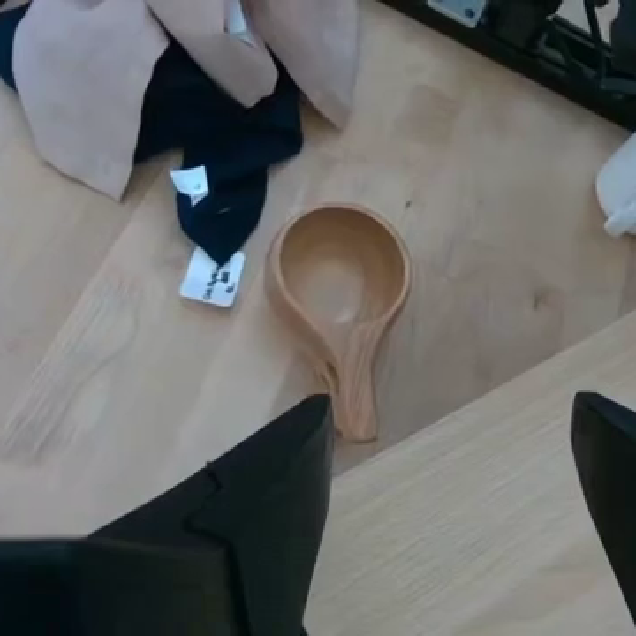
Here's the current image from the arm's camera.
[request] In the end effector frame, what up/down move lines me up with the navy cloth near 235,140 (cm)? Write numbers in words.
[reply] Up: four centimetres.
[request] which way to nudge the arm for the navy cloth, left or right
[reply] Left.
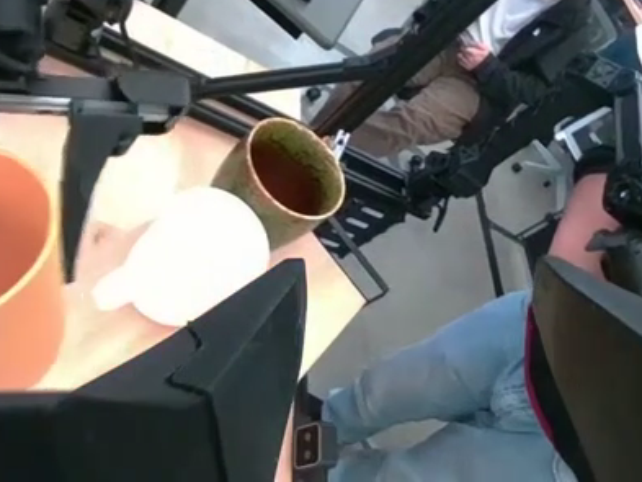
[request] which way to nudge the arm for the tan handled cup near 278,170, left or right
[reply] Left.
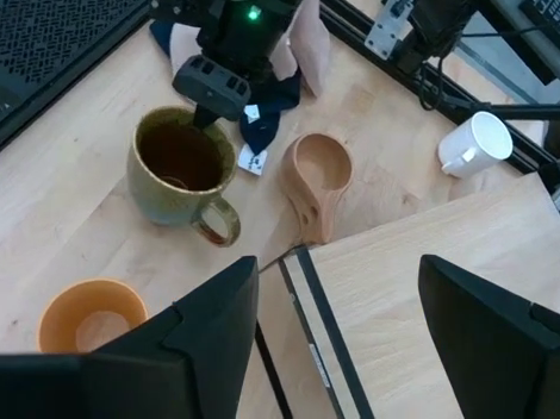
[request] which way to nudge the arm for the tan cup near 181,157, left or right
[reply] Left.
